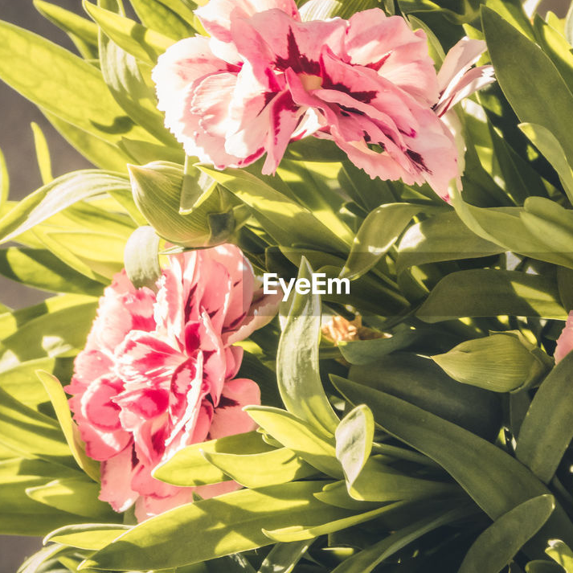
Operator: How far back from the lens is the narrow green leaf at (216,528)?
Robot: 17.0 cm from the camera.
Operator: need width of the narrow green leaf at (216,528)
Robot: Something like 1.0 cm.
